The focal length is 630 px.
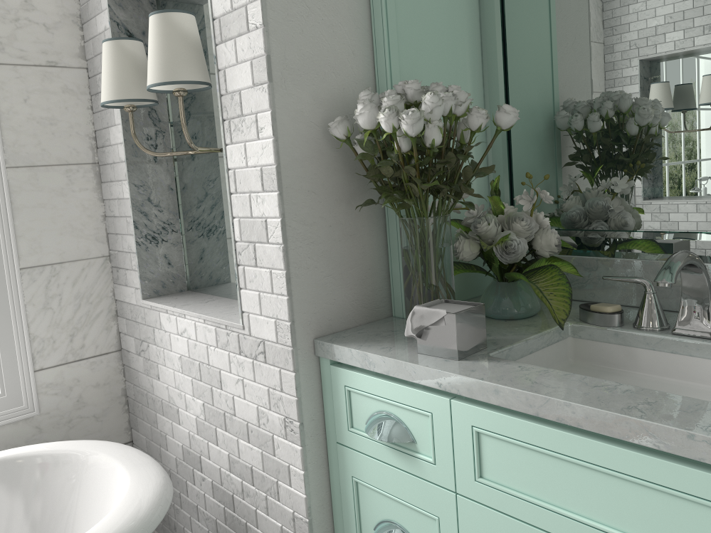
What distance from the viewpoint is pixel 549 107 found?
1845mm

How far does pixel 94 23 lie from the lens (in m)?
2.28

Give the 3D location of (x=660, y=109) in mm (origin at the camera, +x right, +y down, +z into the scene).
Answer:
(786, -404, 1614)

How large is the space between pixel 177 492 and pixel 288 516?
0.75m

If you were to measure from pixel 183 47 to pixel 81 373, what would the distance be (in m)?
1.40

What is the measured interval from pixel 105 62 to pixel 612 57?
1.53 m

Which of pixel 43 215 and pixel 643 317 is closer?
pixel 643 317

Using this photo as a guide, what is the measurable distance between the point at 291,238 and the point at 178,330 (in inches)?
29.0

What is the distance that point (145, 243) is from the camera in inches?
90.9

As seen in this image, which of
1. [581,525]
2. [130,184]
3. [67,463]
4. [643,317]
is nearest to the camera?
[581,525]

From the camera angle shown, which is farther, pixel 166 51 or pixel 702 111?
pixel 166 51

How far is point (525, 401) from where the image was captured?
1.19 meters

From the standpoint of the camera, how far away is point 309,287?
165 centimetres

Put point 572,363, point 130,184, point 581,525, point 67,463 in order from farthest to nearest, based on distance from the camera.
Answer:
point 130,184, point 67,463, point 572,363, point 581,525

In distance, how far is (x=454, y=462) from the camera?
1.37m

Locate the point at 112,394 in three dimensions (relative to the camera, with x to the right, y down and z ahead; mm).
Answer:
(-976, 513, 2551)

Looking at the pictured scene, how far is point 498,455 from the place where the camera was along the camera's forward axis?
1.28 meters

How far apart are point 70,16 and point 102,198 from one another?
692 millimetres

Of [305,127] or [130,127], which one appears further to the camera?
[130,127]

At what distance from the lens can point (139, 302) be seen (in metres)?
2.35

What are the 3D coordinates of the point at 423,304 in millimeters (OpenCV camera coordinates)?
(158, 89, 1477)

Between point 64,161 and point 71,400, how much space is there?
913 millimetres

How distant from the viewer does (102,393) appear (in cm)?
252
